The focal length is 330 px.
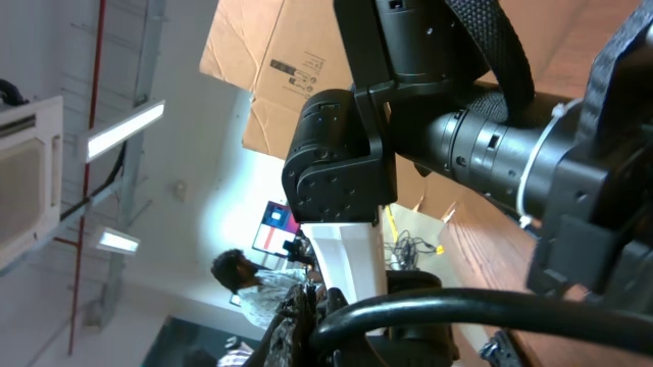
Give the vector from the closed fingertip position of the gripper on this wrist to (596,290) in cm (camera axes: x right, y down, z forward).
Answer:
(9.6, 0.3, 2.1)

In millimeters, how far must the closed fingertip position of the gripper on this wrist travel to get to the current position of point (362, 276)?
180

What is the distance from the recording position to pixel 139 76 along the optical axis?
3519 millimetres

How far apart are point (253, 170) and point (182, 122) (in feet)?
3.296

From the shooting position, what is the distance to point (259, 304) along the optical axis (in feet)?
6.706

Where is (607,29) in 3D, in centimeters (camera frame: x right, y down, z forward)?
(60.1, -32.3, 69.4)

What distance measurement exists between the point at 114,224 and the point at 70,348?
6.071ft

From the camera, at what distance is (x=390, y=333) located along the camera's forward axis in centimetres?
35.9

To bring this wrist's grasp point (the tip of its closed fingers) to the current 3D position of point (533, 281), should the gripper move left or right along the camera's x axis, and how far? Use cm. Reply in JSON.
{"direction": "right", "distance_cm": 8.6}

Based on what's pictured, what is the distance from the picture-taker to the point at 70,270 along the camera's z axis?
3996mm

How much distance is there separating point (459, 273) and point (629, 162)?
2.755 ft

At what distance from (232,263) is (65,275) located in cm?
321.4

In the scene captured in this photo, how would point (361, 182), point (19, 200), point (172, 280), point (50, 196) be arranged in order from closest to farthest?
point (361, 182), point (19, 200), point (50, 196), point (172, 280)

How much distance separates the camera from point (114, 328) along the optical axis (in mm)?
4804

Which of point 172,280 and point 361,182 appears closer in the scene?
point 361,182

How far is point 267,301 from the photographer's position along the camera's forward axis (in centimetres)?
205.0

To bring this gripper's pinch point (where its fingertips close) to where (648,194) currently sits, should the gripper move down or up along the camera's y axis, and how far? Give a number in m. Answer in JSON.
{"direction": "up", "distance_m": 0.031}

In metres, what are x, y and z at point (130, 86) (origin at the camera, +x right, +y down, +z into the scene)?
(-2.095, -1.036, 3.553)

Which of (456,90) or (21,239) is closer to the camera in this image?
(456,90)

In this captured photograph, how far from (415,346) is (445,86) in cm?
28.6

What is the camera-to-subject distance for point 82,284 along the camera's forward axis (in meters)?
4.288

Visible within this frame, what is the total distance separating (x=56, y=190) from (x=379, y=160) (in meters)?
2.850

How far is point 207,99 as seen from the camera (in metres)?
3.789

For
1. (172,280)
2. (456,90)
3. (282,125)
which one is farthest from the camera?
(172,280)

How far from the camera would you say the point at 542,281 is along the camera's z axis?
131 millimetres

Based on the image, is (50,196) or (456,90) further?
(50,196)

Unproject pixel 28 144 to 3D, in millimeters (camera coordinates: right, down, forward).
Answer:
(-1718, -218, 1903)
